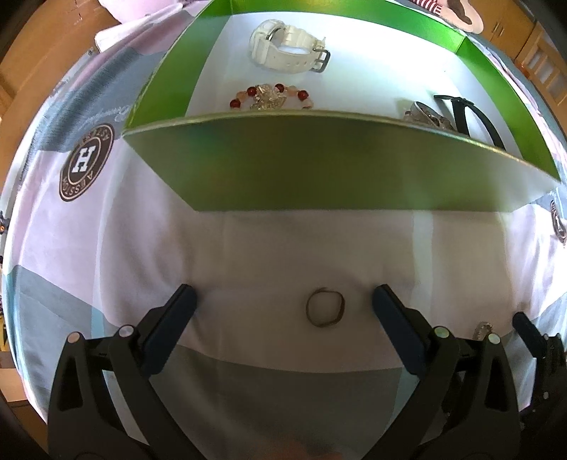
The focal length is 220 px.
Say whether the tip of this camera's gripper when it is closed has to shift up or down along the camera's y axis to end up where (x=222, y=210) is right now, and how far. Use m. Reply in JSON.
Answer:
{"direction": "up", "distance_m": 0.043}

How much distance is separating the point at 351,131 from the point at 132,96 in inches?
8.66

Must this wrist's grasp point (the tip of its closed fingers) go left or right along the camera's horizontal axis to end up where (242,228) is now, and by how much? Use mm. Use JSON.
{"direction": "left", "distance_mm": 22}

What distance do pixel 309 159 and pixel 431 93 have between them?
20.5cm

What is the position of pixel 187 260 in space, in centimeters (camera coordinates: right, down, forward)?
(-5.2, 1.9, 11.0)

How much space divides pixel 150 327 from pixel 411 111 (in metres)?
0.210

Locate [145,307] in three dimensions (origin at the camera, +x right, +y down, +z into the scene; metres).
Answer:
(-0.079, 0.047, 0.101)

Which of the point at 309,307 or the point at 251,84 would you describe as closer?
the point at 309,307

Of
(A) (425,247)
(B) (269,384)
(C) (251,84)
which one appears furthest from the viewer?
(C) (251,84)

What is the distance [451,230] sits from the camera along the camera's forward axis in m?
0.116

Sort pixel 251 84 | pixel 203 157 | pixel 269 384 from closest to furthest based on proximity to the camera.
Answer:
pixel 203 157
pixel 269 384
pixel 251 84

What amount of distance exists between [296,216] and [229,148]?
0.062 meters

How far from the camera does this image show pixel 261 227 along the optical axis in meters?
0.115

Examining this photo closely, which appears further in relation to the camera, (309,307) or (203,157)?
(309,307)

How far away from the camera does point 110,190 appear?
0.392ft

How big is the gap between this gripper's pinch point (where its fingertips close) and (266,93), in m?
0.131

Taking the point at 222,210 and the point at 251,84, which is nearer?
the point at 222,210

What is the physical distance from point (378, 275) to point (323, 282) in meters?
0.031

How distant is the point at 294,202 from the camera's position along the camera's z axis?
0.107 metres

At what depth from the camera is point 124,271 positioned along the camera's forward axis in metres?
0.105

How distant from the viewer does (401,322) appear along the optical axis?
76 mm

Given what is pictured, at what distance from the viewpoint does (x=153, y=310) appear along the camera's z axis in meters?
0.077

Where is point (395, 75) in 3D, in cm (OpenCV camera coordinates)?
(11.2, -14.9, 15.9)

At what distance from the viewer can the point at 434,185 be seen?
0.084 m

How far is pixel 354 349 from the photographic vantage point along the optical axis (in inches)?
3.84

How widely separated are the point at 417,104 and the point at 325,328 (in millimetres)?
178

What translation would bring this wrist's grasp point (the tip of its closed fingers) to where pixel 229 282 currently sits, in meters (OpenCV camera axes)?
(-0.028, -0.005, -0.023)
